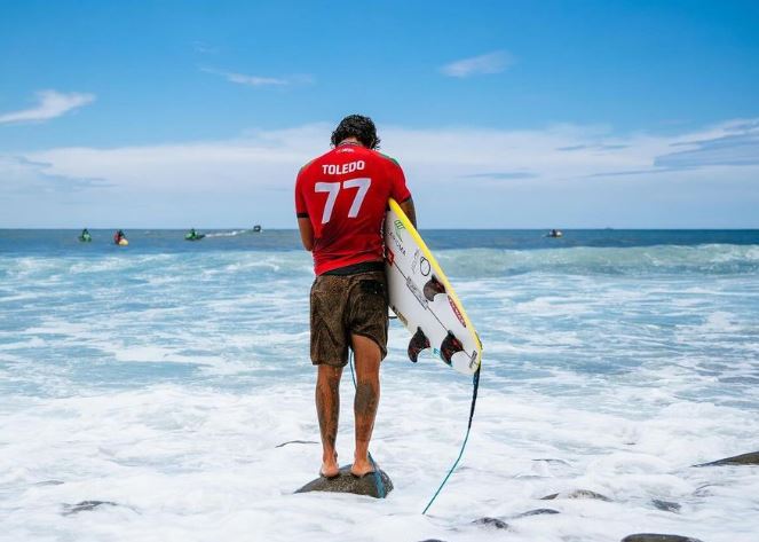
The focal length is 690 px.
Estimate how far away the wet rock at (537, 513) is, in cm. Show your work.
Opposite edges: (514, 517), (559, 513)
Real span ≈ 24.0 cm
Span in the image = √((559 − 514)² + (517 − 513)²) = 45 px
Depth = focal length × real span ÷ span in the image = 690 × 24.0 ÷ 45 = 368.0 cm
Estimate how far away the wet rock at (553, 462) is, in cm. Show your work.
Opposite edges: (531, 459), (569, 463)
Real span ≈ 26.9 cm
Span in the image = √((569 − 531)² + (463 − 459)²) = 38 px
Depth = focal length × real span ÷ span in the image = 690 × 26.9 ÷ 38 = 488.4 cm
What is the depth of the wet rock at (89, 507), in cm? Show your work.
Opposite edges: (62, 512), (115, 502)
Real span ≈ 30.8 cm
Span in the image = √((115 − 62)² + (512 − 502)²) = 54 px
Depth = focal length × real span ÷ span in the image = 690 × 30.8 ÷ 54 = 393.6 cm
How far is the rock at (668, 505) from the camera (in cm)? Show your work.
Opposite edges: (652, 502), (680, 507)
Real span ≈ 16.4 cm
Span in the image = √((680 − 652)² + (507 − 502)²) = 28 px
Depth = focal length × real span ÷ span in the image = 690 × 16.4 ÷ 28 = 404.1 cm
